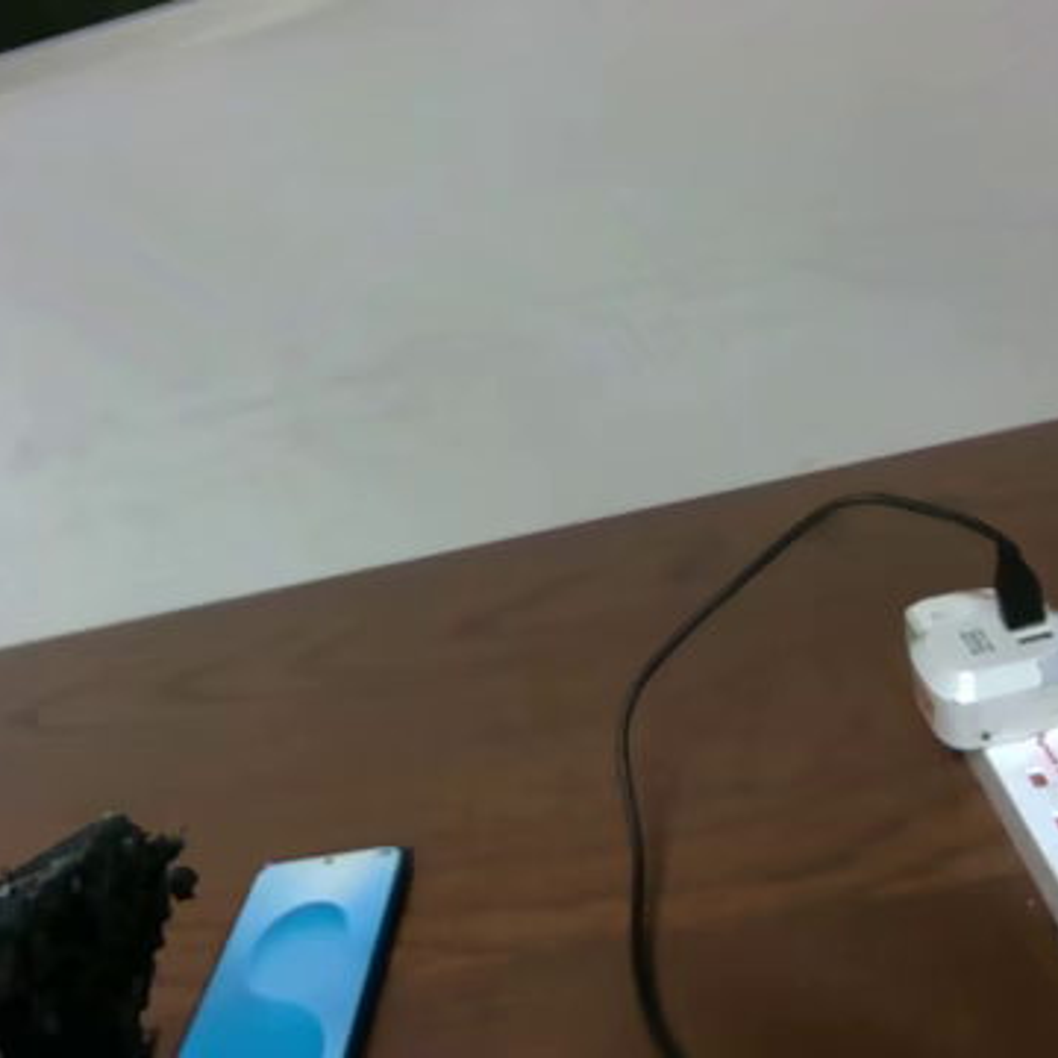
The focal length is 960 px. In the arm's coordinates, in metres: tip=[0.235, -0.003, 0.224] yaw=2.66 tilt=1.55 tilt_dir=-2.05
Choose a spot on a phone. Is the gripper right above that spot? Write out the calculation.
Phone: at (286, 1009)
Going straight down, the gripper lands: below the picture
Offset right in the picture ≈ -0.166 m
Offset up in the picture ≈ 0.171 m
Picture right, in the arm's axes = (cos(yaw), sin(yaw)) = (cos(2.66), sin(2.66)) = (-0.886, 0.463)
Picture up, in the arm's axes = (-sin(yaw), cos(yaw)) = (-0.463, -0.886)
Move = offset right * picture right + offset up * picture up = -0.166 * (-0.886, 0.463) + 0.171 * (-0.463, -0.886) = (0.068, -0.228) m
Goal = tip + move = (0.235, -0.003) + (0.068, -0.228) = (0.303, -0.231) m
Distance to move = sqrt(0.068^2 + (-0.228)^2) = 0.238 m
Lined up (within 0.02 m)? 0.238 >= 0.02, so no
